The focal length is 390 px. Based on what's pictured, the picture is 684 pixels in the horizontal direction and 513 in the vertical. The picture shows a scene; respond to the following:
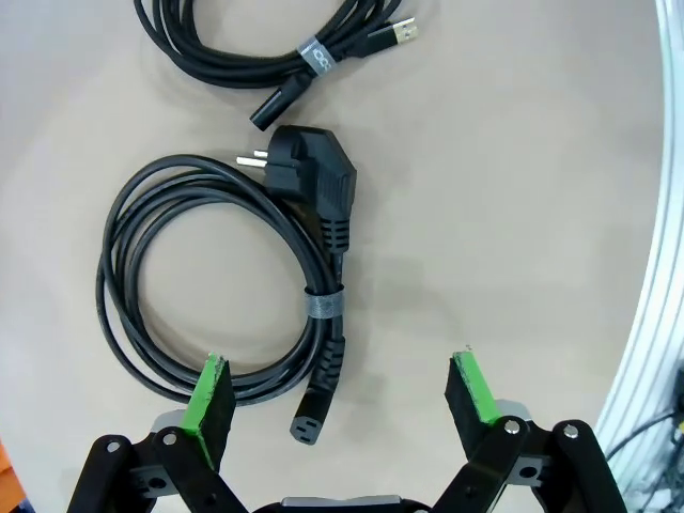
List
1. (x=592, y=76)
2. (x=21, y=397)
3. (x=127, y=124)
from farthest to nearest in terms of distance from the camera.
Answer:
1. (x=21, y=397)
2. (x=127, y=124)
3. (x=592, y=76)

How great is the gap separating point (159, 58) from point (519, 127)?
0.209m

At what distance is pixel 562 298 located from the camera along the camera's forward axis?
199 mm

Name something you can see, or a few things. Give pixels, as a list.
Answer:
- grey tie [323,304]

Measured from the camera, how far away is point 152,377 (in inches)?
9.42

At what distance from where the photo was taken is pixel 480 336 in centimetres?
21.0

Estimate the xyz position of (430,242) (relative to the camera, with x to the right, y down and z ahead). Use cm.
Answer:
(4.7, -1.2, 20.0)

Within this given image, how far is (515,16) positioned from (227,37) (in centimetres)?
16.0

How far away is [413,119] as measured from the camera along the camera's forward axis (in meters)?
0.187

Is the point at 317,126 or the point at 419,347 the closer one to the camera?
the point at 317,126

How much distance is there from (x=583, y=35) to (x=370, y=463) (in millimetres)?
300

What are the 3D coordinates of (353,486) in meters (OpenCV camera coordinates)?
(0.009, 0.158, 0.244)

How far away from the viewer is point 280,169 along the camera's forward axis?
17.1 centimetres

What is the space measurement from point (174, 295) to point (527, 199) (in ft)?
0.694

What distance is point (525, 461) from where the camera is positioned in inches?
3.45

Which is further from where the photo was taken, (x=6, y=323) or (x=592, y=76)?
(x=6, y=323)

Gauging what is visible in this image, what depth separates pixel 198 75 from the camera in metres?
0.178

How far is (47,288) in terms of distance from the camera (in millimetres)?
236
